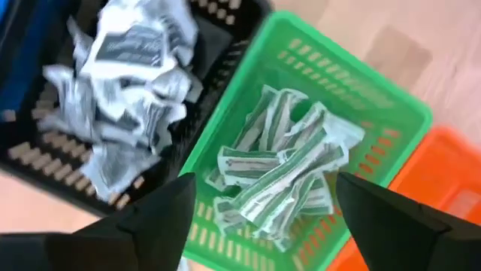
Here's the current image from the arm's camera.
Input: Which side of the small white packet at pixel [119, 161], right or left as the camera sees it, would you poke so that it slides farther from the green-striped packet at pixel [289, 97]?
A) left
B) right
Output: B
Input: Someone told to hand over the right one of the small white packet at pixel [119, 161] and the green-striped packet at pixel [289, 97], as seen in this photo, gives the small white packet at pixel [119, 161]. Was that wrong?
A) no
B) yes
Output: B
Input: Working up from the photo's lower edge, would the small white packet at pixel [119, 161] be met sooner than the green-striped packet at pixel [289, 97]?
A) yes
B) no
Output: A
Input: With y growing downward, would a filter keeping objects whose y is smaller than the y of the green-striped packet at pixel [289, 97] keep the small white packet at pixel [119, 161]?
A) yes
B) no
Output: B
